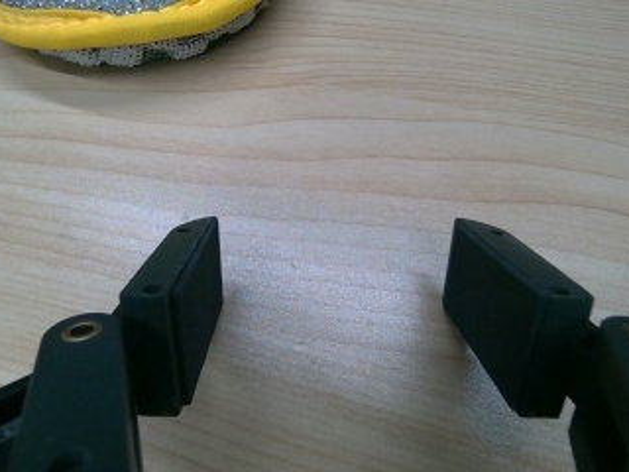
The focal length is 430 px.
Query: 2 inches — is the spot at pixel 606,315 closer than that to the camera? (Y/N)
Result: N
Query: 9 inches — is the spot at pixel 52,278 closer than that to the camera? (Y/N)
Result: Y
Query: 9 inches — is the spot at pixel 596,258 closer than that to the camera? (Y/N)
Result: Y
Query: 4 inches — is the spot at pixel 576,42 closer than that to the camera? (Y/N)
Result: N
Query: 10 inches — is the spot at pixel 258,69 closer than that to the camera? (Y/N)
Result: Y
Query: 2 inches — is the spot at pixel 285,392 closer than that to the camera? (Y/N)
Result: N
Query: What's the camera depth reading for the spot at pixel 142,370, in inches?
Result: around 2.6 inches
